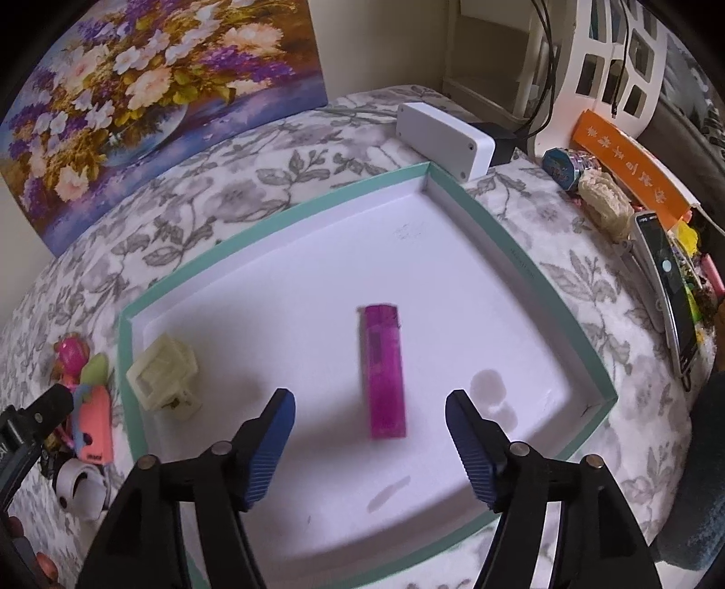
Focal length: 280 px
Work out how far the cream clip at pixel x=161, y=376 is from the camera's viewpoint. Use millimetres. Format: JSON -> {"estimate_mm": 144}
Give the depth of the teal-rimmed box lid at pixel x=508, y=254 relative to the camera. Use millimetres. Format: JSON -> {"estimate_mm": 176}
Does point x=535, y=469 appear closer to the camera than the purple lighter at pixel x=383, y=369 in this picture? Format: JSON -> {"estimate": true}
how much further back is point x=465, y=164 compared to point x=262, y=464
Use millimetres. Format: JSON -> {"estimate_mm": 143}
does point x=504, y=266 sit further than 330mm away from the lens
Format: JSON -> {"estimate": false}
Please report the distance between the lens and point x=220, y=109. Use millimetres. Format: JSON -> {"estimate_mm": 268}
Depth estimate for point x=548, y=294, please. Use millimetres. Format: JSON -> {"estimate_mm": 155}
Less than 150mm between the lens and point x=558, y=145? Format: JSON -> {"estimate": false}
